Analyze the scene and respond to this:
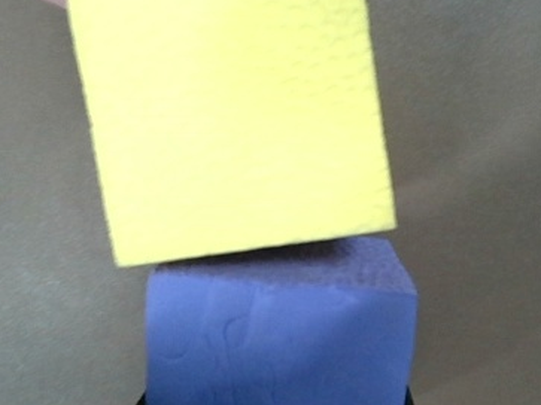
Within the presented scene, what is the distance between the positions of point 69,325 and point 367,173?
0.126 m

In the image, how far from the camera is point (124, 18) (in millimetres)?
117

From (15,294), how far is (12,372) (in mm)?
28

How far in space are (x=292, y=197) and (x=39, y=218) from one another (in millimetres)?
108

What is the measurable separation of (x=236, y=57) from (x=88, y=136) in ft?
0.287

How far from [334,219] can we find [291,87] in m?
0.028

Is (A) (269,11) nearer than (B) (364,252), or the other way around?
(A) (269,11)

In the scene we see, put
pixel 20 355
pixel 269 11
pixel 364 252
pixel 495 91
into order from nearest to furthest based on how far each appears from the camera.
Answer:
pixel 269 11 → pixel 364 252 → pixel 495 91 → pixel 20 355

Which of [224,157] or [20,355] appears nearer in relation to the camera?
[224,157]

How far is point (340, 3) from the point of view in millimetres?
113

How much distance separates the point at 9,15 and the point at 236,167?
0.112 m

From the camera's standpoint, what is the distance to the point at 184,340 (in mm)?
124

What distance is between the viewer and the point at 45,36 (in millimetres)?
185

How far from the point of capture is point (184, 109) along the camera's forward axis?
0.118m

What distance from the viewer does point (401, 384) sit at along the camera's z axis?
12.1 cm

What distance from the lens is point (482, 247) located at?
0.177 metres

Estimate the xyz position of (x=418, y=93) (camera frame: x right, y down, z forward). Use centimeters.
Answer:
(4.5, -3.3, 17.4)

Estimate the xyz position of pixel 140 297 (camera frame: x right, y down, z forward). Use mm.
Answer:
(-42, 31, 191)

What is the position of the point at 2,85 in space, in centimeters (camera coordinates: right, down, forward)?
(-8.4, -3.7, 18.8)

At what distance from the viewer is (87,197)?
0.189 meters

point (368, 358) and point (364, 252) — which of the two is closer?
point (368, 358)

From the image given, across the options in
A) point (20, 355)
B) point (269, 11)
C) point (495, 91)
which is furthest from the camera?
point (20, 355)

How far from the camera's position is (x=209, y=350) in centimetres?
12.4
